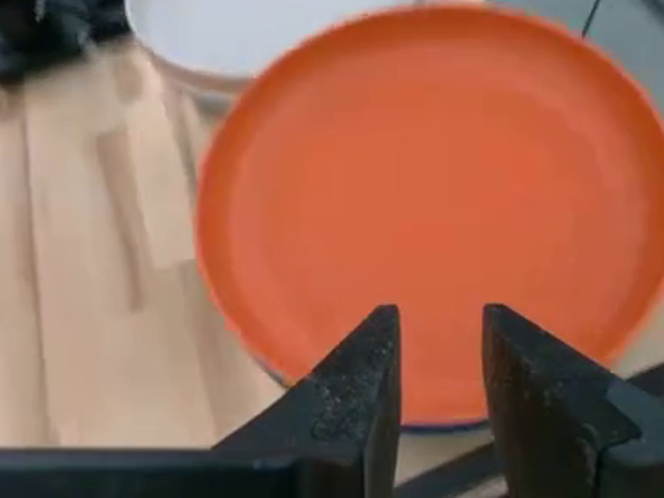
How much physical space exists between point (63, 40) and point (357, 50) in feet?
1.551

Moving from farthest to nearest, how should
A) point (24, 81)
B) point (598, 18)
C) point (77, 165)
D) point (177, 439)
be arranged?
1. point (598, 18)
2. point (24, 81)
3. point (77, 165)
4. point (177, 439)

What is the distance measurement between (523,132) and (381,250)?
9.2 centimetres

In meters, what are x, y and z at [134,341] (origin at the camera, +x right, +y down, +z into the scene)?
(-0.152, 0.072, 0.473)

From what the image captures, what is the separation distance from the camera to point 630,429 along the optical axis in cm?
5.9

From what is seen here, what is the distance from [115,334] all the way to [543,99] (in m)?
0.372

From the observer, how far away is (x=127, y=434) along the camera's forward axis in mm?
437

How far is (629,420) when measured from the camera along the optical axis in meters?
0.061

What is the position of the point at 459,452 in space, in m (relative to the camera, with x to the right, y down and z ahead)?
(0.054, 0.086, 0.241)

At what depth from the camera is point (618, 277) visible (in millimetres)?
225

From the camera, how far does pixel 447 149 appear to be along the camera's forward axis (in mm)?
272

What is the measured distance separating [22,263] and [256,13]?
31.2 cm

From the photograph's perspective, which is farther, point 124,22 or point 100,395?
point 124,22

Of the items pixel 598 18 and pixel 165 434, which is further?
pixel 598 18

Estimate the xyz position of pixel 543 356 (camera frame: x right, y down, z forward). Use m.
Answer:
(0.031, 0.015, 0.081)

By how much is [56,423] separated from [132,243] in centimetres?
15.3

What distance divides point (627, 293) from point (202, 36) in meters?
0.304

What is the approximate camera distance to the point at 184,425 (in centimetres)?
43.2

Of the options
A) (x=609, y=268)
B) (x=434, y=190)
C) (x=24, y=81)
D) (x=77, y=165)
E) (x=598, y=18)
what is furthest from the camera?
(x=598, y=18)

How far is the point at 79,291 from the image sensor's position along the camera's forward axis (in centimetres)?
50.7

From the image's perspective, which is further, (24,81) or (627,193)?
(24,81)

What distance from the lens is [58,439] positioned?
0.447 m

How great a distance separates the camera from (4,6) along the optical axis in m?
0.582
